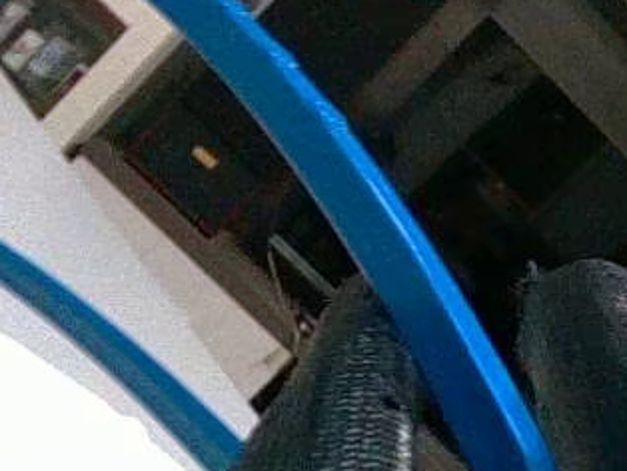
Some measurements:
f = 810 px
**Question:** Estimate, in the real 3D scene, the distance from the spot at x=594, y=358 to the spot at x=412, y=318. In cm, please.
**Answer:** Straight line: 1.7 cm.

**Question:** Estimate, in the real 3D scene, the distance from the spot at x=616, y=428 to the spot at x=506, y=414. In cm, please.
**Answer:** Straight line: 1.0 cm.

**Question:** Estimate, in the real 3D scene, the distance from the spot at x=580, y=268 to the spot at x=250, y=94. In cm, please.
**Answer:** Straight line: 4.0 cm.

**Question:** From this vantage point, how far off is the spot at x=412, y=318 (cm)?
**Answer:** 7.5 cm from the camera.

